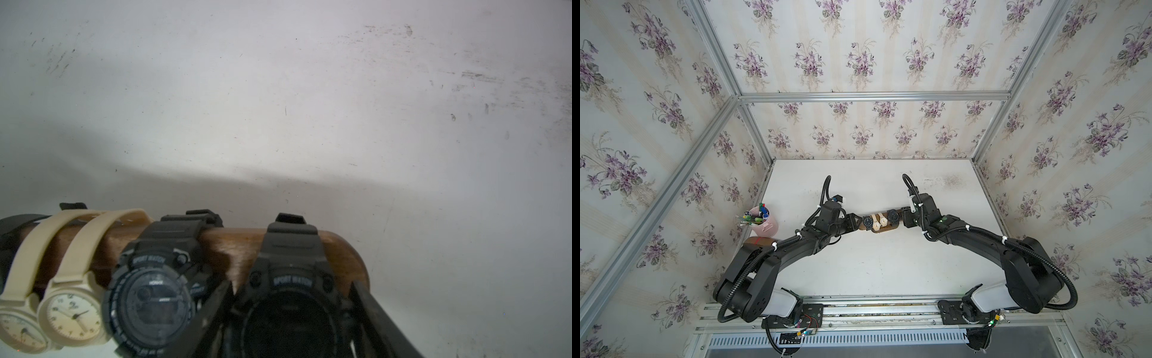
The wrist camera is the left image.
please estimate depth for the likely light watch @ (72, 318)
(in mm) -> 101 mm
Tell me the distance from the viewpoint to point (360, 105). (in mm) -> 234 mm
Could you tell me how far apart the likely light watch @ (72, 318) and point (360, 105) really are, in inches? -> 10.8 in
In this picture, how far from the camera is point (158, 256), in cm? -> 9.5 cm
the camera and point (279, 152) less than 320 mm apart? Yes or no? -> Yes
